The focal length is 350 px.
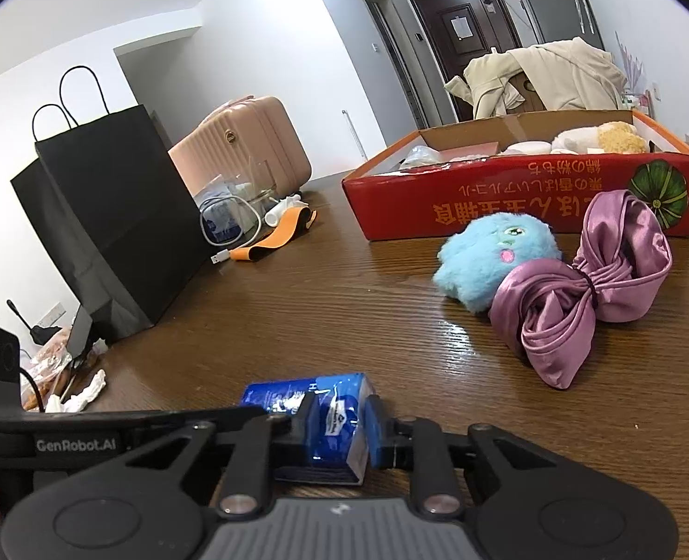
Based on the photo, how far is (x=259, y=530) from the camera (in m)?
0.043

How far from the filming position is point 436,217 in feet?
0.997

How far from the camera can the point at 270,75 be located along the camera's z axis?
2771 millimetres

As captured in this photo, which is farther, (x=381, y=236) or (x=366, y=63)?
(x=366, y=63)

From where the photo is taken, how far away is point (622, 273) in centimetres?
13.3

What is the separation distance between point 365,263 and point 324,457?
0.745 ft

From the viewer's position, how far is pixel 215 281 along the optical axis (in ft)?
1.538

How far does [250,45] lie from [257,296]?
3296mm

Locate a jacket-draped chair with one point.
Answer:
(541, 79)

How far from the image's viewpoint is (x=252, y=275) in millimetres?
421

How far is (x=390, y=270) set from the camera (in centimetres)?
30.0

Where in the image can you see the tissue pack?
[322,423]

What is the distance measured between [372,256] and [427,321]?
0.127 meters

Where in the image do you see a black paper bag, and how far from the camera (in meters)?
(108, 209), 0.404 meters

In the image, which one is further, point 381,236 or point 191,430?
point 381,236

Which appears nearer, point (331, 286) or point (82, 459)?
point (82, 459)

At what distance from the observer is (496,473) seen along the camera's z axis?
62 millimetres

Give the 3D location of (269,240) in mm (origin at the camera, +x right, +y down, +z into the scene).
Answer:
(-109, -59, 497)

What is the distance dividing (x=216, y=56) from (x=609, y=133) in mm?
3717

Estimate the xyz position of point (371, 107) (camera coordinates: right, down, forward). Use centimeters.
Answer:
(22.0, -144.0, 261.6)
